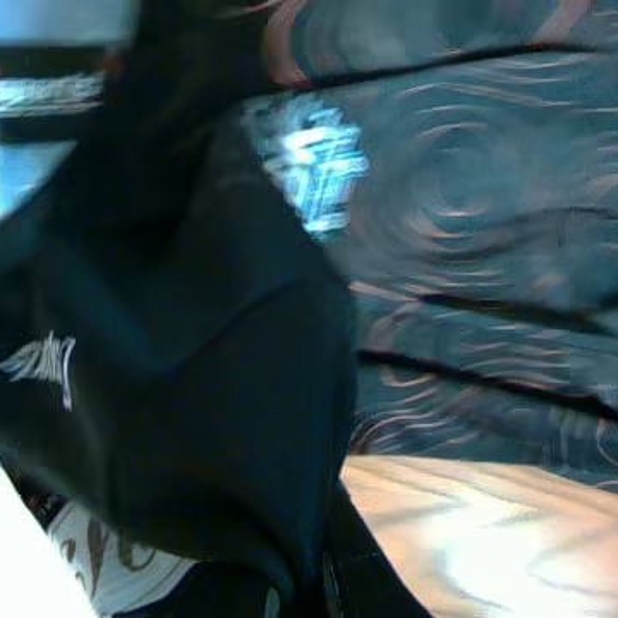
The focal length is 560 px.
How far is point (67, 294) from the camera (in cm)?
17.7
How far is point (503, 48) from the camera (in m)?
0.247
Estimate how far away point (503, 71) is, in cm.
25.1
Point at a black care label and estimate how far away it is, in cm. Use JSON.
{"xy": [26, 86], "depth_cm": 17.1}
